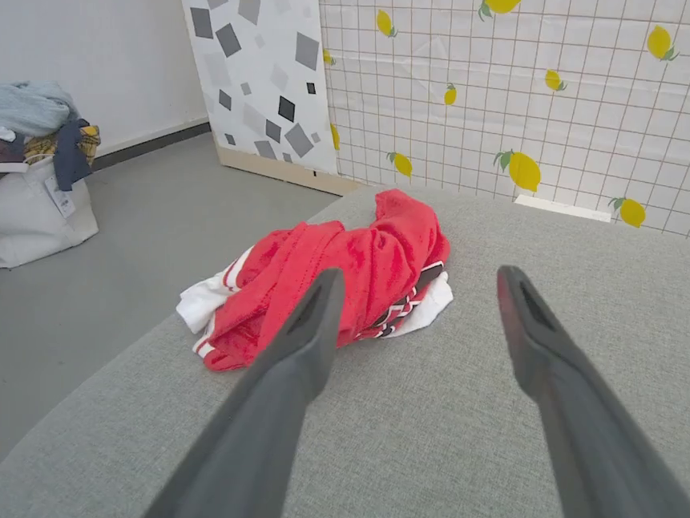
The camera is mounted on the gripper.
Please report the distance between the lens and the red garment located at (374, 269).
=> It's 250 mm away.
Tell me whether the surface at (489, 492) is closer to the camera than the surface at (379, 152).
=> yes
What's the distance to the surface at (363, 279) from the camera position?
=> Depth: 242 mm.
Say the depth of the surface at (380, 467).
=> Depth: 213 mm.
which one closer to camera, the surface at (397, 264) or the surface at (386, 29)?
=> The surface at (397, 264), it seems.
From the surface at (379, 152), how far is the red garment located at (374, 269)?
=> Somewhere around 952 mm.
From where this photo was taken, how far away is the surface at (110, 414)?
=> Somewhere near 284 mm.
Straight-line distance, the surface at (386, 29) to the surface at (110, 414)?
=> It's about 971 mm.
